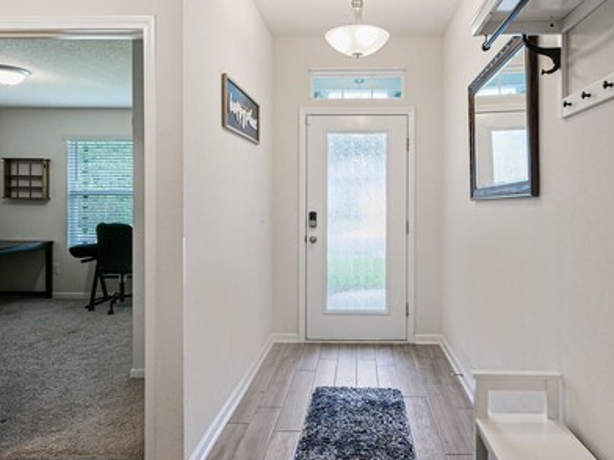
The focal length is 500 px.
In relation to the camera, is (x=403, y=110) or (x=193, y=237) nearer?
(x=193, y=237)

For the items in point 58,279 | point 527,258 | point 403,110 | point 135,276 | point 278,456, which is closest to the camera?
point 527,258

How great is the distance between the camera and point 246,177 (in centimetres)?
327

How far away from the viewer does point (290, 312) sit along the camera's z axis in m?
4.25

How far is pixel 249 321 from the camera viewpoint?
3418mm

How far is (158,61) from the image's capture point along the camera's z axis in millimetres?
2074

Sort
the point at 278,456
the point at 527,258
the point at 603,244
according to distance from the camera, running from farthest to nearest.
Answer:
1. the point at 278,456
2. the point at 527,258
3. the point at 603,244

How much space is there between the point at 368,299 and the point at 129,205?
3.93 meters

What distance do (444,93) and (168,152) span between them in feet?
8.55

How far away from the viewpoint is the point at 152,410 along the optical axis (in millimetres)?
2192

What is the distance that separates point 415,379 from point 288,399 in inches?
34.2

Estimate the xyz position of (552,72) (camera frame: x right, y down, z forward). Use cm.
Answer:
(86, -55, 167)

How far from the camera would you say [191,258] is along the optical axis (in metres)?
2.22

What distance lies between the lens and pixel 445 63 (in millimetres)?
3853

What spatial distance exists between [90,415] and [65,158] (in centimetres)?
471

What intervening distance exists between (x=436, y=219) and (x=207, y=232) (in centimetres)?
223

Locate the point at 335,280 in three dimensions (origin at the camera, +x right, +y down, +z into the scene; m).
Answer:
(0.25, 0.42, 4.20)

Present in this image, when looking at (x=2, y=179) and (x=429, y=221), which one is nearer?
(x=429, y=221)

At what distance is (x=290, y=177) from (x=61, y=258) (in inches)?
160

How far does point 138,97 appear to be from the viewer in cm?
354

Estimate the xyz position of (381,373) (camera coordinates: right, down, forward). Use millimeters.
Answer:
(519, 980, 3443)

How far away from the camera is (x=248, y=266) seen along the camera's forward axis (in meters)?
3.35

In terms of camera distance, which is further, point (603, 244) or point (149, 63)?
point (149, 63)
